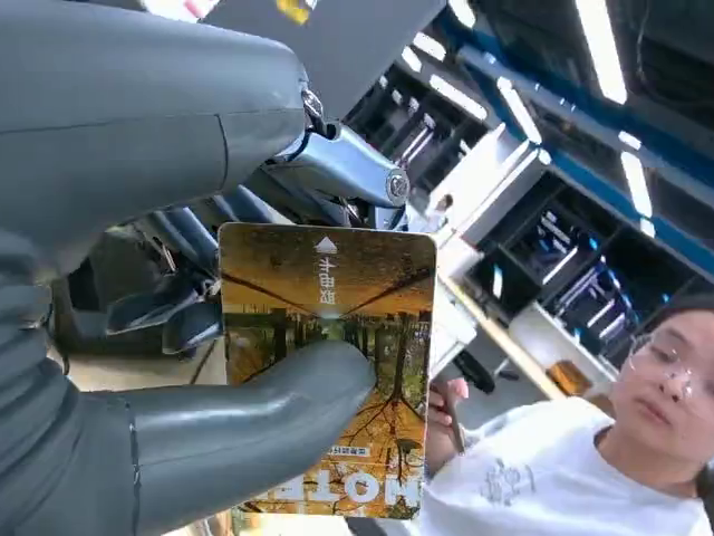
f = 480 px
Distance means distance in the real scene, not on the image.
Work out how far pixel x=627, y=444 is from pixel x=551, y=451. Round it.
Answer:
11 centimeters
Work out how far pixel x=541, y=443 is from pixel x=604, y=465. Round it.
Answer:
9 centimeters
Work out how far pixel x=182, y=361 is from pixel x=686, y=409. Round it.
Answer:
58 centimeters
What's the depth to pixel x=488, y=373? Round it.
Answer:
253 centimeters
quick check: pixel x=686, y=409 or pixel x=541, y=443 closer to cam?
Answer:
pixel x=686, y=409
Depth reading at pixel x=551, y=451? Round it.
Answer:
68 centimeters
